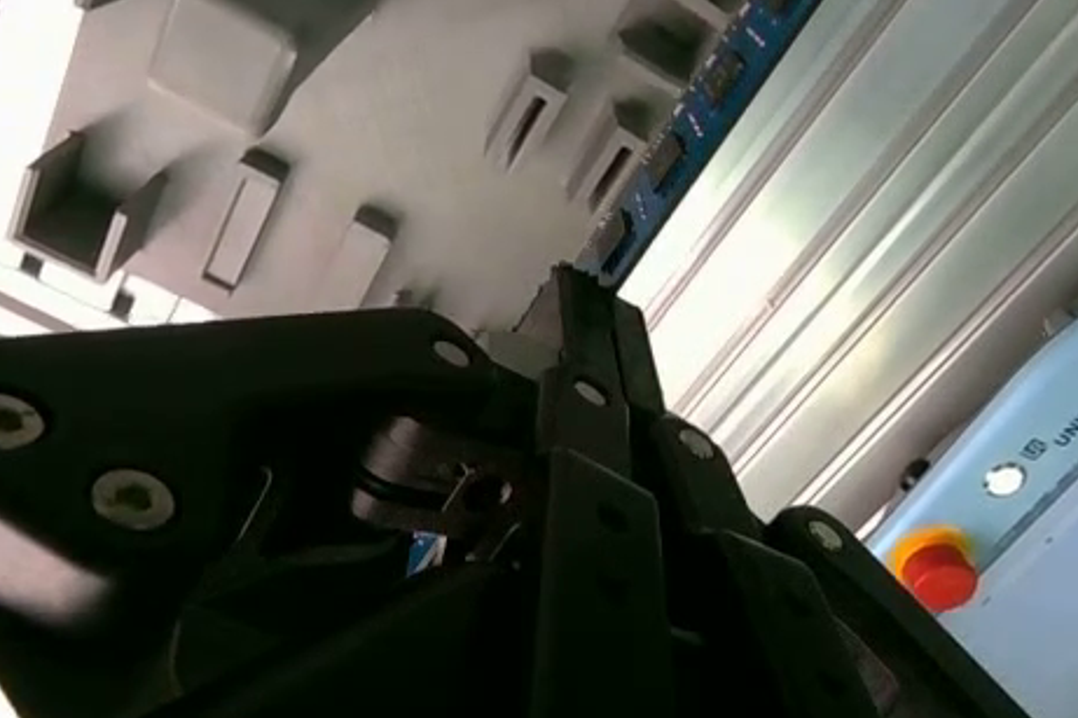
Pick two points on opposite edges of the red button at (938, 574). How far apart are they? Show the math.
Real size ~ 2.9 cm
Endpoints: (919, 550), (962, 603)
Apparent size = sqrt((962 - 919)**2 + (603 - 550)**2) = 68 px
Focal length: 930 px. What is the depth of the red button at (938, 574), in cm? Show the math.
Distance from the camera = focal length * real size / apparent size = 930 * 2.9 / 68 = 39.7 cm
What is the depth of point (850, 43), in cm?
33.3
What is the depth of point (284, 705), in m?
0.07
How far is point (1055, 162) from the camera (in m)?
0.35
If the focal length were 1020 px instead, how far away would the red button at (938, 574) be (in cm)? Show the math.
Distance from the camera = focal length * real size / apparent size = 1020 * 2.9 / 68 = 43.5 cm
